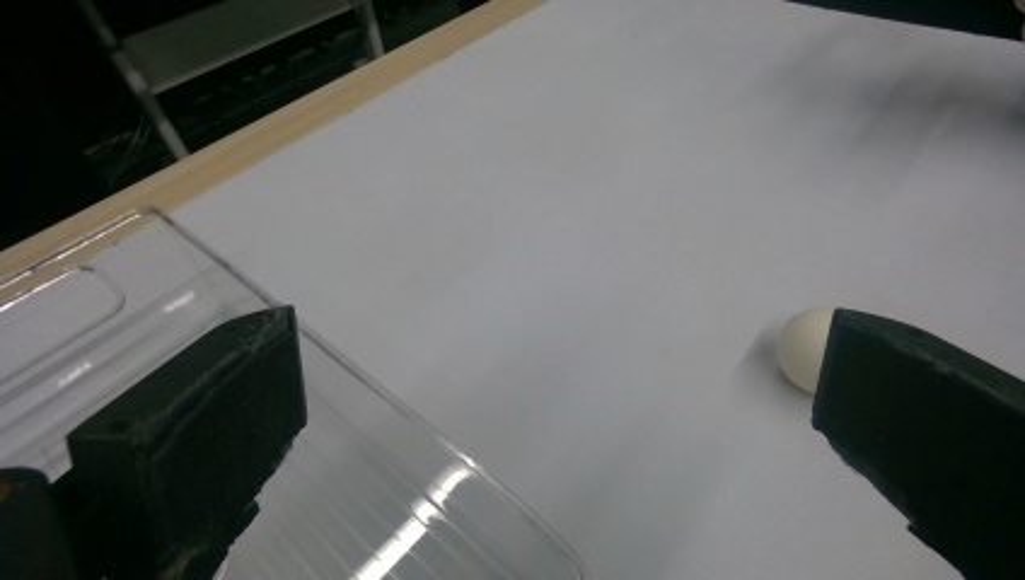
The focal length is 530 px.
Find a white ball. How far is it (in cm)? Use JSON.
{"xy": [806, 332], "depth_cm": 23.3}
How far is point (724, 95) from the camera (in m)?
0.434
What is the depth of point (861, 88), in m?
0.425
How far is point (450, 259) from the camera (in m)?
0.328
